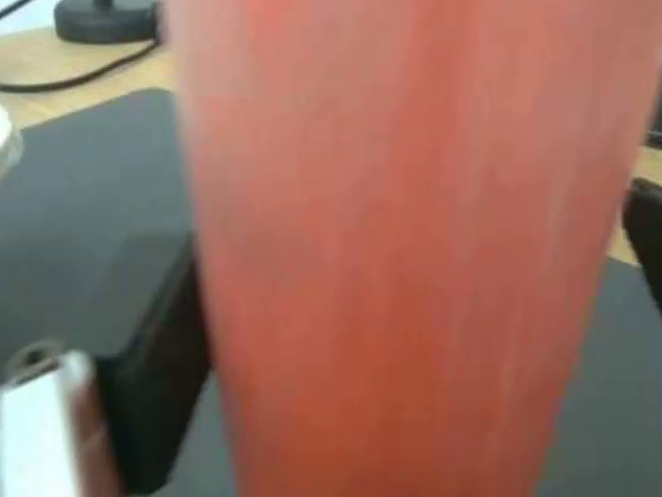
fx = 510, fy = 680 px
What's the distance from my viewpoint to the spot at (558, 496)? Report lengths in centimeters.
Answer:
16 cm
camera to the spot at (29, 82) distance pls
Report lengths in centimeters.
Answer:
51 cm
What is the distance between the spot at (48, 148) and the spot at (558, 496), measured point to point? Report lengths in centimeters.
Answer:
37 cm
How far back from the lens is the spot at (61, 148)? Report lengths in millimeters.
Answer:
383 mm
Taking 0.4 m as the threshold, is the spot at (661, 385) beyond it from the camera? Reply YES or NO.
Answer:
NO
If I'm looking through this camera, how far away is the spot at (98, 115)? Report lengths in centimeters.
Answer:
43 cm
